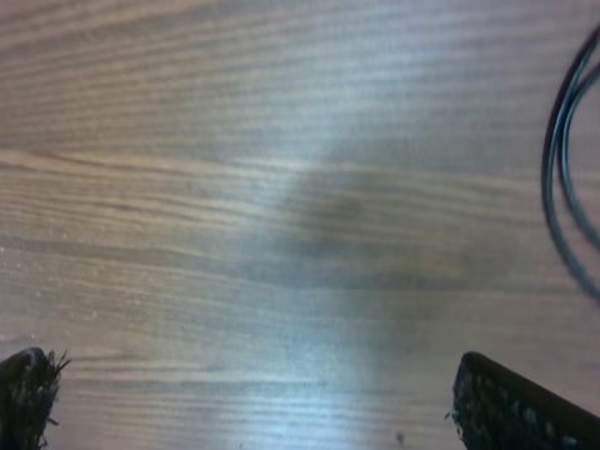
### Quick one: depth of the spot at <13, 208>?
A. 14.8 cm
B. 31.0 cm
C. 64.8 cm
B. 31.0 cm

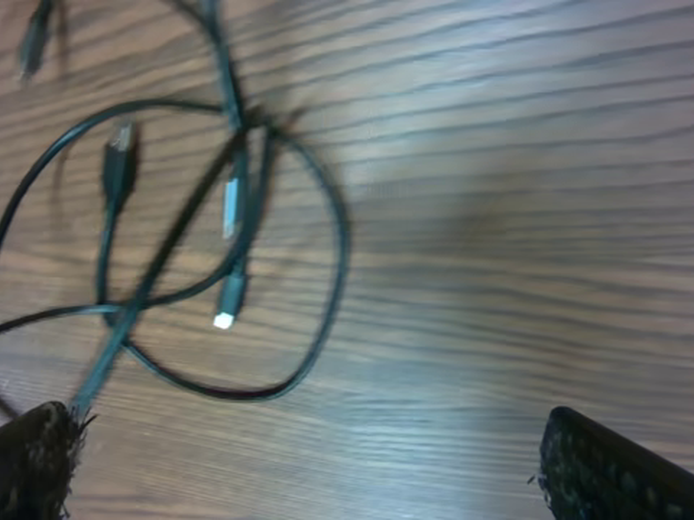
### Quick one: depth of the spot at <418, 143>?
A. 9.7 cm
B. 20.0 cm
B. 20.0 cm

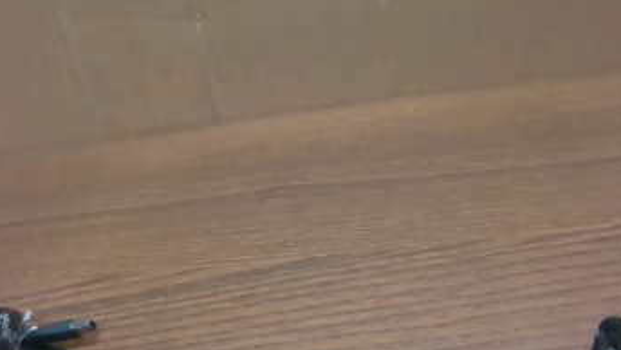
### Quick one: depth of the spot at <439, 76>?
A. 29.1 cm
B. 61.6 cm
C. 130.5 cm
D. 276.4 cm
B. 61.6 cm

